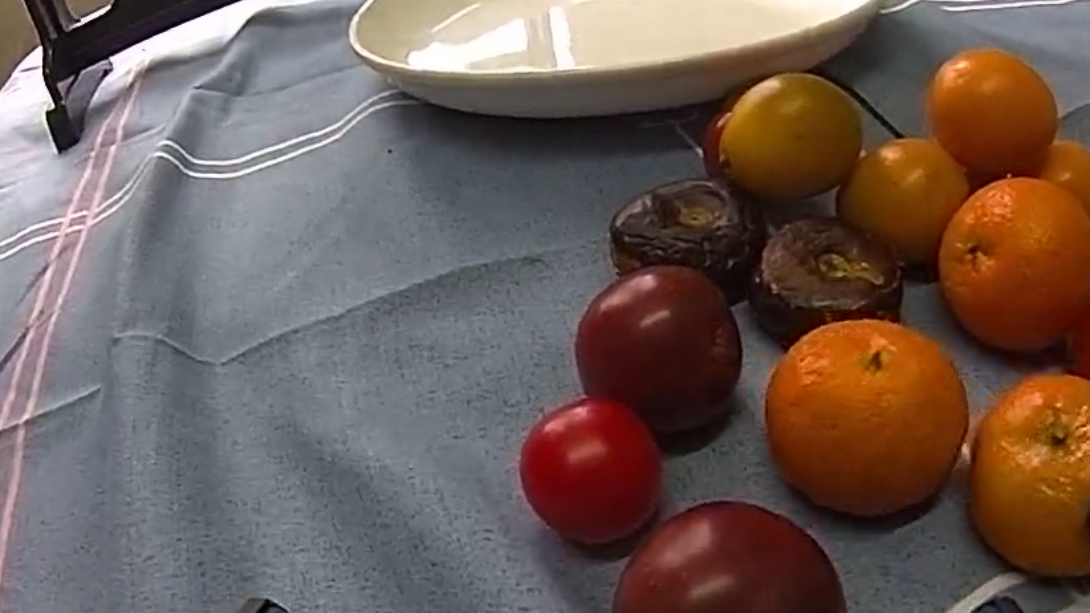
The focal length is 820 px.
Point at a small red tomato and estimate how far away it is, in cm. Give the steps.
Location: (592, 463)
Opposite edges: (567, 406), (616, 540)
Apparent size = √((616 - 567)² + (540 - 406)²) = 143 px
Physical size ≈ 3.0 cm
Depth = focal length × physical size / apparent size = 820 × 3.0 / 143 = 17.2 cm
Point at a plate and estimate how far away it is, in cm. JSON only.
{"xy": [666, 8], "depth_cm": 38.5}
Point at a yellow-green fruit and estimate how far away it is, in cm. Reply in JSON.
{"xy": [790, 134], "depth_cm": 21.7}
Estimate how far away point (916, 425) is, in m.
0.157
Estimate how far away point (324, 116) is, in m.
0.355
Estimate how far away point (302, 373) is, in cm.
22.3
